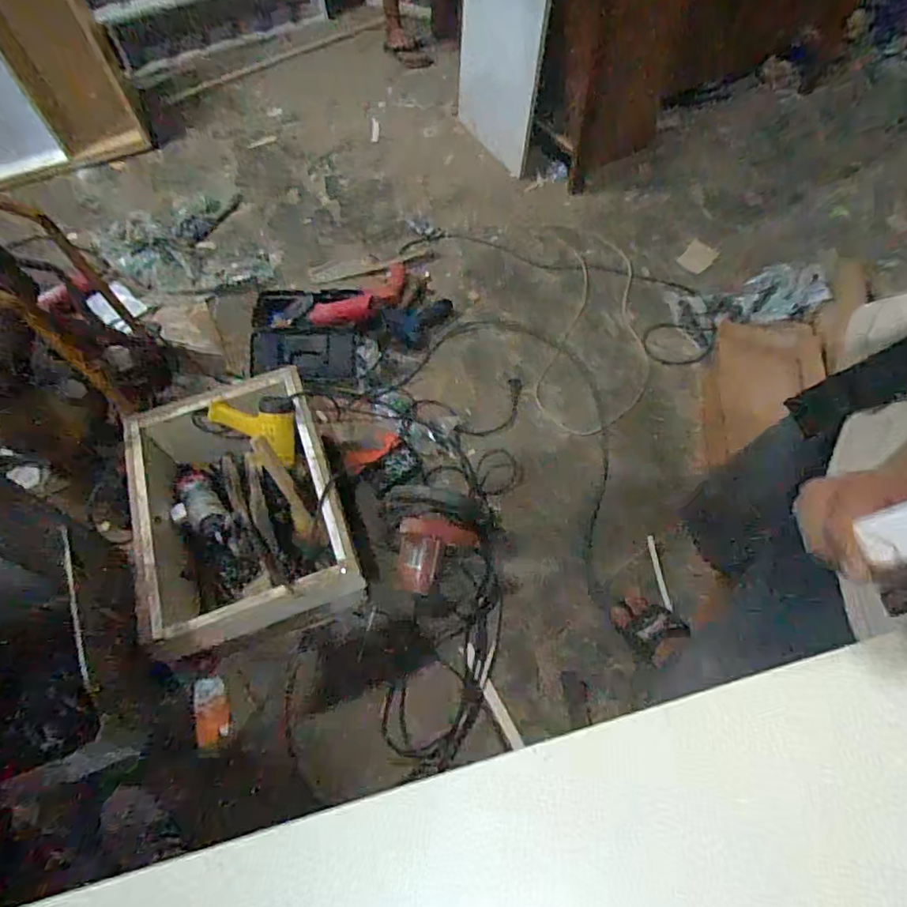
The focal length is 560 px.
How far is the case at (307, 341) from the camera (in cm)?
153.8
